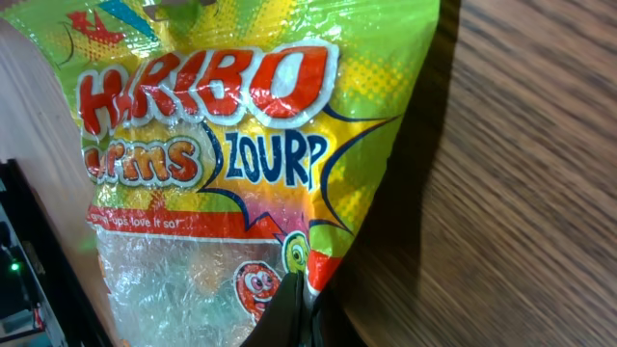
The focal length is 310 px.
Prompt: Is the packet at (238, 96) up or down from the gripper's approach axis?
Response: Up.

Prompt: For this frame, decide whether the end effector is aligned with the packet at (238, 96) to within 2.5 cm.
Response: No.

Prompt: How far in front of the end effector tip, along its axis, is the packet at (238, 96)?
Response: Roughly 1.9 cm.

